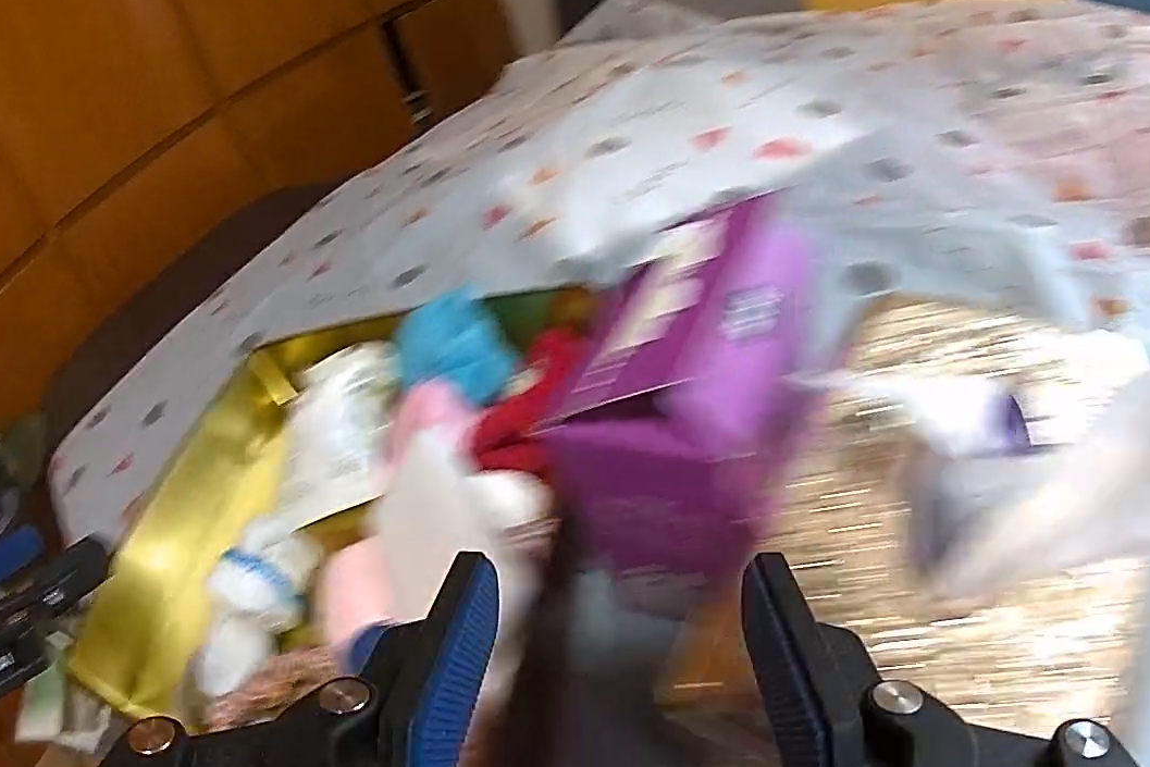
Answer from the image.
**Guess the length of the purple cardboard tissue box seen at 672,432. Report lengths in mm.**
134 millimeters

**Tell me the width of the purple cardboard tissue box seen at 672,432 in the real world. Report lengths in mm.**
69 millimeters

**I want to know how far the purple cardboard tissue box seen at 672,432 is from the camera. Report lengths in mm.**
182 millimeters

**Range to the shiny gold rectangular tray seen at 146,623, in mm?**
313 millimeters

